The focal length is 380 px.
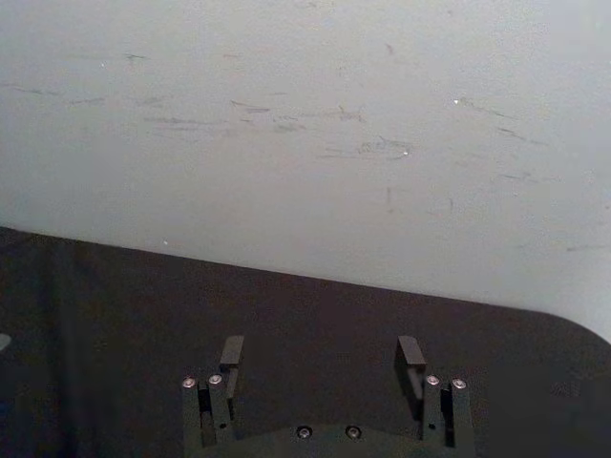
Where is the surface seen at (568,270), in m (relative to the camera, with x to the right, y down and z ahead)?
(0.282, 0.044, 0.396)

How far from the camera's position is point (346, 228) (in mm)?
412

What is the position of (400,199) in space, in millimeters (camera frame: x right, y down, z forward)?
(100, -30, 389)

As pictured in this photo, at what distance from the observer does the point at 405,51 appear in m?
0.329

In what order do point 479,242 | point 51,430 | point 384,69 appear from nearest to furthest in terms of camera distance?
1. point 51,430
2. point 384,69
3. point 479,242

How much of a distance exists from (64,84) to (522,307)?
55.8cm

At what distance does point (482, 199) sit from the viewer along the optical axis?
37.6cm

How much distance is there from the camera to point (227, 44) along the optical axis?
350 mm

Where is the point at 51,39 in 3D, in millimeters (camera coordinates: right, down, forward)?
(-254, -192, 376)

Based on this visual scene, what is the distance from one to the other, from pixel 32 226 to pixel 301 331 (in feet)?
1.261

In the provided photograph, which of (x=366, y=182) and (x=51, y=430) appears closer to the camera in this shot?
(x=51, y=430)

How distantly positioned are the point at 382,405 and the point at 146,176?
1.106 feet

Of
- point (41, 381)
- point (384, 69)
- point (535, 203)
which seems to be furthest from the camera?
point (535, 203)

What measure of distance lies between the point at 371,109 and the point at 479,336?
24.4cm

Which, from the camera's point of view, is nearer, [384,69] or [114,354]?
[114,354]

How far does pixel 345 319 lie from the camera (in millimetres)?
375

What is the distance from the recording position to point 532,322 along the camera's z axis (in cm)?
38.7

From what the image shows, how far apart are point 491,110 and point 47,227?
0.530 metres

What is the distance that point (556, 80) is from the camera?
32.1 cm

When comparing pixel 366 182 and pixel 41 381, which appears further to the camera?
pixel 366 182

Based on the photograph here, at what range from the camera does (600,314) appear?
0.413 m

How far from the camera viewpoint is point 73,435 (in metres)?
0.251

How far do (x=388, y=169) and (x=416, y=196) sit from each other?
0.135 ft
